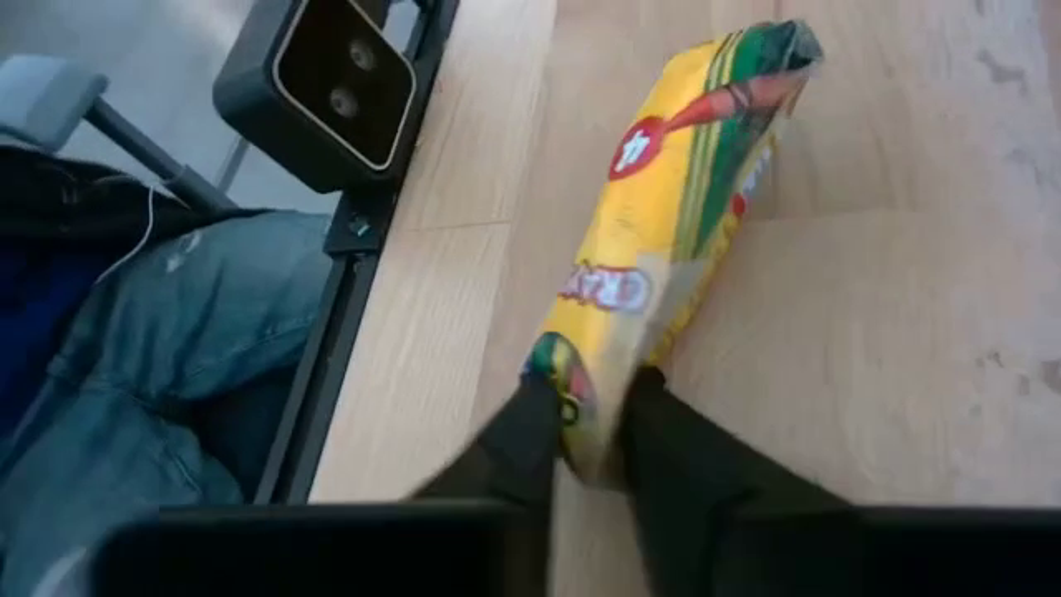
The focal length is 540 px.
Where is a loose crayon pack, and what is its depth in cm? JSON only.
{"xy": [680, 232], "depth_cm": 9.1}
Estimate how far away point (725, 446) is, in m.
0.072
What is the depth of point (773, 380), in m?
0.094
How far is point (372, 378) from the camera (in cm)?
12.7
